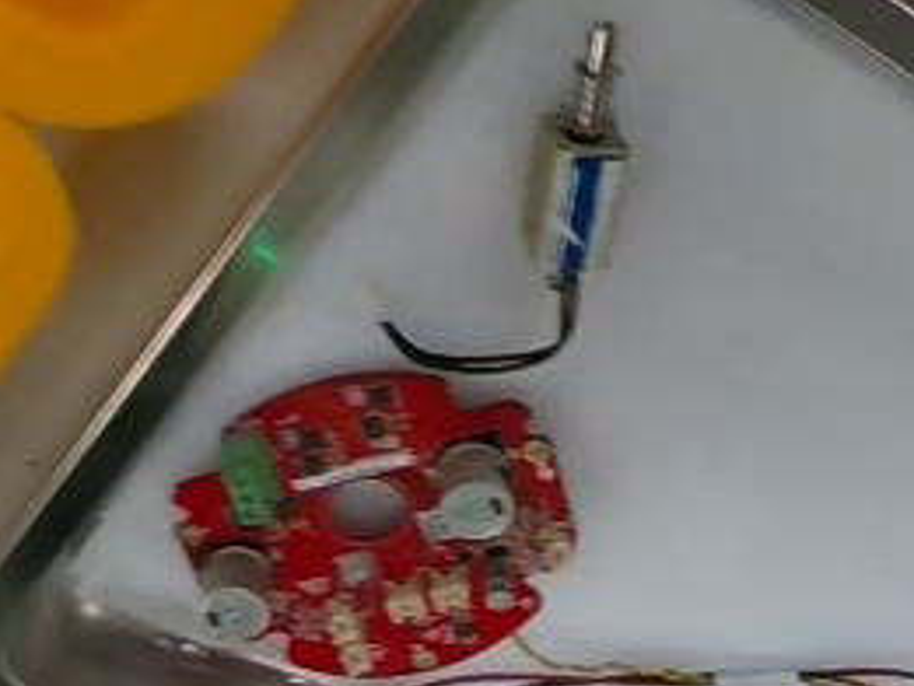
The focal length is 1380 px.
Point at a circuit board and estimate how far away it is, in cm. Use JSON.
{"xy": [358, 526], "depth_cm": 32.7}
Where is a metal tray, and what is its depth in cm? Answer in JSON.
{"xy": [26, 635], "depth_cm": 32.4}
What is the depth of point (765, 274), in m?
0.303
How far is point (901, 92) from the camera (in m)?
0.279
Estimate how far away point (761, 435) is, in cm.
33.2
